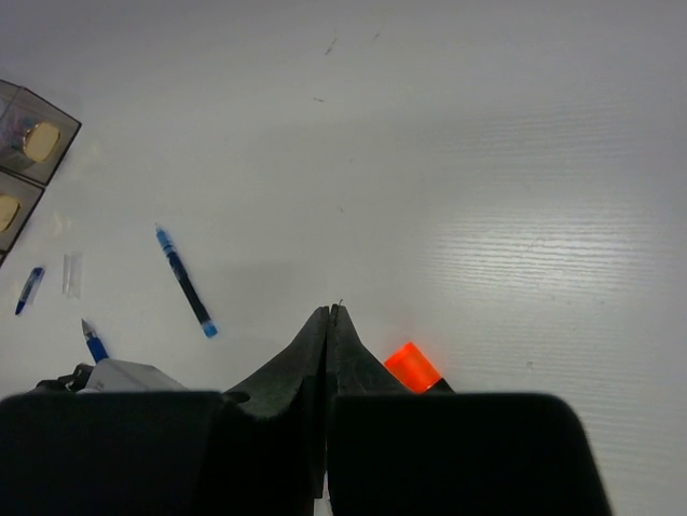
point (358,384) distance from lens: 0.081 m
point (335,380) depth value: 0.083 m
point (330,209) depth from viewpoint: 0.347 m
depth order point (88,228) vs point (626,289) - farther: point (88,228)
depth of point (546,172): 0.305 m
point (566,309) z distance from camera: 0.279 m
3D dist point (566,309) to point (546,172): 0.099 m
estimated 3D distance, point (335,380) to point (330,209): 0.272 m
